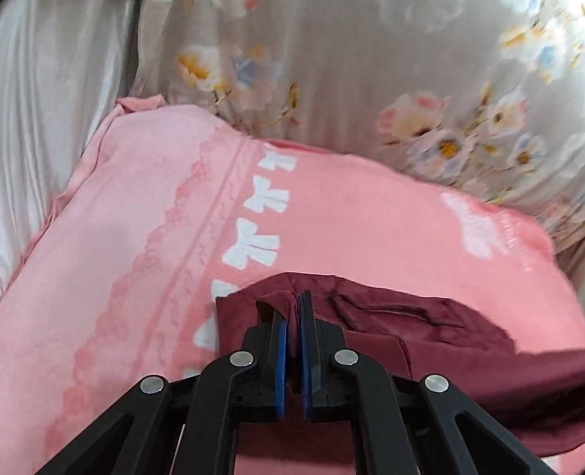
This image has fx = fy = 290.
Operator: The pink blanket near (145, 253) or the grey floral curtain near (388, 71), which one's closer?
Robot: pink blanket
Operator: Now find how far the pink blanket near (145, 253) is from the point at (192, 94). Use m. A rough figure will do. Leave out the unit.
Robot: 0.46
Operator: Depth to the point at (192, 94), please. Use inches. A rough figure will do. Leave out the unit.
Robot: 26
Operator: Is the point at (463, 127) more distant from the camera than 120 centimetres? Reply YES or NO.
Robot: NO
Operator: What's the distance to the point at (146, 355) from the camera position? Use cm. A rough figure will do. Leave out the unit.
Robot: 33
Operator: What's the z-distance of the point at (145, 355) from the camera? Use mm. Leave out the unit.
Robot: 329
